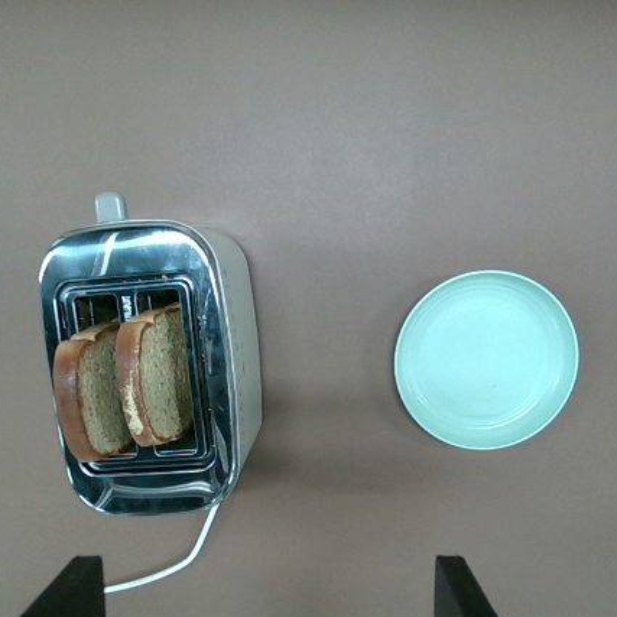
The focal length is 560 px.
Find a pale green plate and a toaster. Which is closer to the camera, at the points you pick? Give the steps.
Pale green plate: at (486, 361), depth ≈ 61.9 cm
Toaster: at (236, 347), depth ≈ 49.4 cm
Comparison: 49.4 < 61.9
Closer: toaster
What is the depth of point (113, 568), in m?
0.69
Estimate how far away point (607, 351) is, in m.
0.62
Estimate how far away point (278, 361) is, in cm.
63.6
